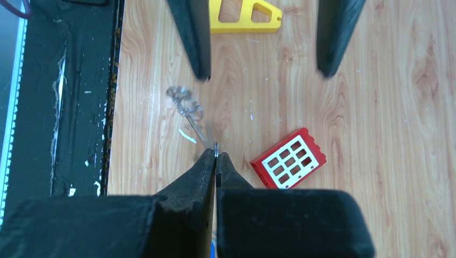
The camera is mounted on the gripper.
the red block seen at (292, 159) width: 0.07 m.
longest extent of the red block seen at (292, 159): 0.10 m.
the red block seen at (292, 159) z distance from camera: 0.34 m.
